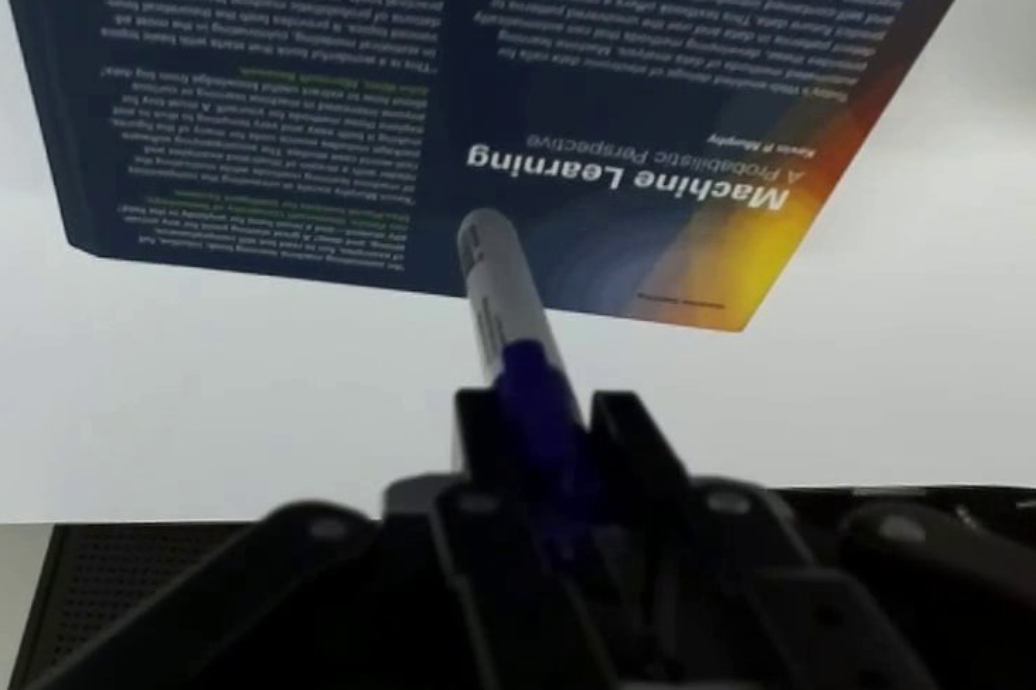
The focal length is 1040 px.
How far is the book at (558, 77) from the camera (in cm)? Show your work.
Actual size ≈ 20.7 cm
Opposite edges: (29, 77), (903, 77)
Size in the image = 903 - 29 = 874 px
Depth = focal length * actual size / size in the image = 1040 * 20.7 / 874 = 24.6 cm
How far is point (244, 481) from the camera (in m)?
0.52
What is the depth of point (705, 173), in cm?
26.4
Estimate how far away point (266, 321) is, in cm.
39.9
